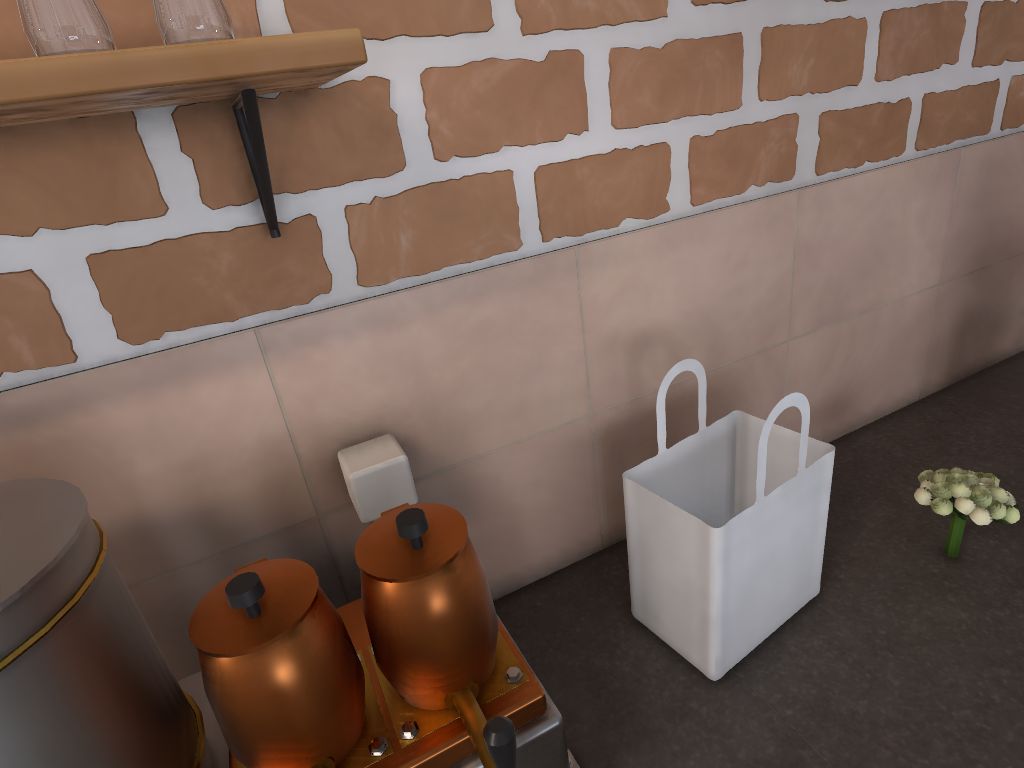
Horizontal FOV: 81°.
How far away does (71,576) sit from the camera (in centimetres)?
40.4

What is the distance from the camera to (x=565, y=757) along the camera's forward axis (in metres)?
0.569

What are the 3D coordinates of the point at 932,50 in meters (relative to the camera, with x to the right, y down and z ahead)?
(0.666, -0.528, 0.947)

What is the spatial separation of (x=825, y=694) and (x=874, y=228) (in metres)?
0.749

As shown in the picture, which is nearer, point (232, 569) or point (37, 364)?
point (37, 364)

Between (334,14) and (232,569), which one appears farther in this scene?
(232,569)

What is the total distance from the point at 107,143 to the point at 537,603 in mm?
767

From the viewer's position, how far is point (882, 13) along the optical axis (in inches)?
34.62

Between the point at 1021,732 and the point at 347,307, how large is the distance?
86.5 cm

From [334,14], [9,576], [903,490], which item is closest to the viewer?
[9,576]

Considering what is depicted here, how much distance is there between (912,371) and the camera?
1220mm

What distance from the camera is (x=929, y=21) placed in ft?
3.030

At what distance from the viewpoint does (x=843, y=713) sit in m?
0.687

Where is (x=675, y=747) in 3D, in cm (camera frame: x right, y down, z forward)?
(18.5, 41.2, 67.8)

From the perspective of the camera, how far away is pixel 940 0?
92.2 cm

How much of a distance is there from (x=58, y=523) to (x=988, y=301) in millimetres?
1589

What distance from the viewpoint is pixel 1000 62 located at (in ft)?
3.376

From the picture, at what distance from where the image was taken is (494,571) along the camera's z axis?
2.947 feet

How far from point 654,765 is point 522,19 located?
2.740ft

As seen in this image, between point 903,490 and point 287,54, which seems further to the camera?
point 903,490

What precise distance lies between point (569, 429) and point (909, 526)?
566 millimetres

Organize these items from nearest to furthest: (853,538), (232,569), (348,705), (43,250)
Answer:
(348,705) → (43,250) → (232,569) → (853,538)

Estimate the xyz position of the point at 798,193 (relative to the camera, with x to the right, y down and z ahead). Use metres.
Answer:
(0.440, -0.292, 0.918)
